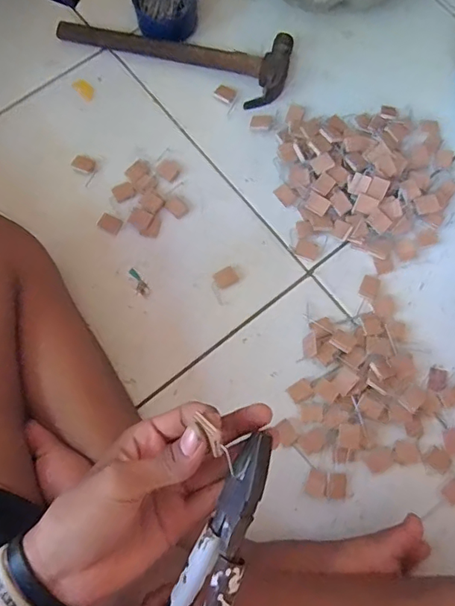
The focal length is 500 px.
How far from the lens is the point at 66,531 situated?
11.33 inches

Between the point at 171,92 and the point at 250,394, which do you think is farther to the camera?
the point at 171,92

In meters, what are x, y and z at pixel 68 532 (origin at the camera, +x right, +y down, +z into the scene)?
(-0.091, 0.132, 0.287)

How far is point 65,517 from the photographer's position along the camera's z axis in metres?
0.291

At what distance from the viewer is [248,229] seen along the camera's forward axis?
573mm

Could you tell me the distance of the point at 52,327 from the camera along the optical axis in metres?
0.466

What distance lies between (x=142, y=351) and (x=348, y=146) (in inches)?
13.35

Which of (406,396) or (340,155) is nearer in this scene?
(406,396)

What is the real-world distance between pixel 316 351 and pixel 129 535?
11.28 inches

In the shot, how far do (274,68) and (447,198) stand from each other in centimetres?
26.1

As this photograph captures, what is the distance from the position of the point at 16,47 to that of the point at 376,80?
0.462m

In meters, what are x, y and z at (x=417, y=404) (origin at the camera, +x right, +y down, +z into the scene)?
(0.196, 0.104, 0.512)

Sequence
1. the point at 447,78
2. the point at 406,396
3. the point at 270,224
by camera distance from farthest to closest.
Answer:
the point at 447,78 > the point at 270,224 > the point at 406,396

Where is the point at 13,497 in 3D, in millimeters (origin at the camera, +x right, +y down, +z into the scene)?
(-181, 164, 423)

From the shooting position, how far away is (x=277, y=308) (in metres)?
0.545

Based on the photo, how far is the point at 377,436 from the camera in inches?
20.01

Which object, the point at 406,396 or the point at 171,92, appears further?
the point at 171,92

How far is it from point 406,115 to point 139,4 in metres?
0.372

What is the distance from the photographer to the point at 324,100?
0.631 metres

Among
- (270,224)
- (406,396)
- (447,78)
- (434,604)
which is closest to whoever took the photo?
(434,604)

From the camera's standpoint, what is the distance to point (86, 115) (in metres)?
0.611

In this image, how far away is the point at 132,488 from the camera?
292mm

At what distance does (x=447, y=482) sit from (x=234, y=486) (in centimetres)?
30.6
